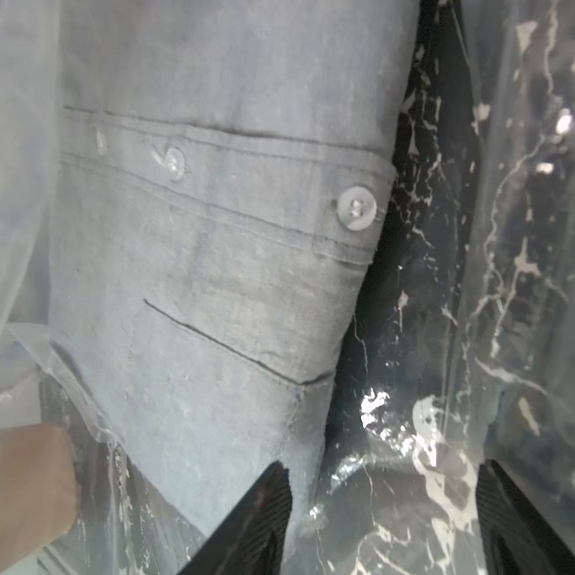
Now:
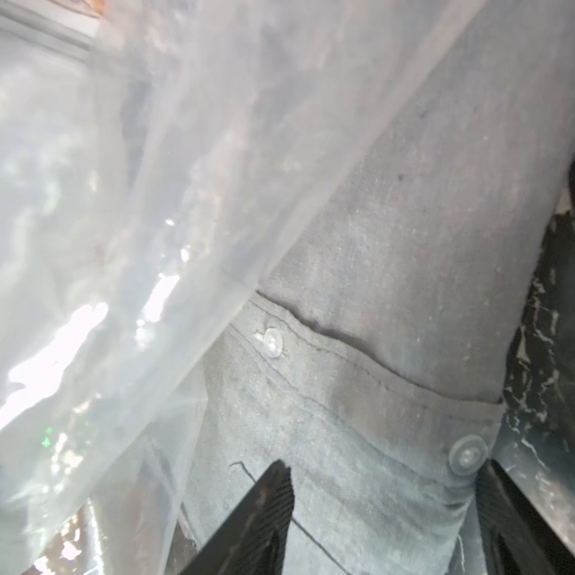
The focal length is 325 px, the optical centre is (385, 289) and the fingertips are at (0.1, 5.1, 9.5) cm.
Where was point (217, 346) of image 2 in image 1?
[118, 204]
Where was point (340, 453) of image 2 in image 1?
[242, 249]
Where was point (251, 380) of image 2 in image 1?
[153, 216]
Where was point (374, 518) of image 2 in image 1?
[272, 295]
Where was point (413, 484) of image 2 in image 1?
[306, 246]
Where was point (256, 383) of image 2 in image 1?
[158, 216]
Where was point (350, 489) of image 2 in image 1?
[251, 279]
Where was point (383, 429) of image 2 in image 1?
[279, 199]
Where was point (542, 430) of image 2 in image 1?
[428, 213]
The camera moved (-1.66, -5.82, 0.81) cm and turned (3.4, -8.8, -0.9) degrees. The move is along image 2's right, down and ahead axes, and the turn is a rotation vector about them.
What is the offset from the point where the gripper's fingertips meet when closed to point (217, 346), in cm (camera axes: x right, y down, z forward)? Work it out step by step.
Match in image 1: (118, 204)
Lens distortion: small, but non-square pixels can throw off triangulation
Depth by eye ≈ 15.8 cm
Right of the camera ≈ -8.1 cm
Down from the camera ≈ 2.6 cm
Offset = (right, down, depth) - fingertips = (-8.1, 2.6, 15.8) - (0.1, 5.1, 9.5) = (-8.2, -2.5, 6.3) cm
Would closing now pinch that exact spot? no
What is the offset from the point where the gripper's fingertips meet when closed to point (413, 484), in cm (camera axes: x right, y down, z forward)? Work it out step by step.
Match in image 1: (306, 246)
Lens distortion: small, but non-square pixels can throw off triangulation
Depth by eye ≈ 9.8 cm
Right of the camera ≈ 0.9 cm
Down from the camera ≈ 5.5 cm
Offset = (right, down, depth) - fingertips = (0.9, 5.5, 9.8) - (0.1, 5.1, 9.5) = (0.8, 0.4, 0.3) cm
Would closing now pinch that exact spot? yes
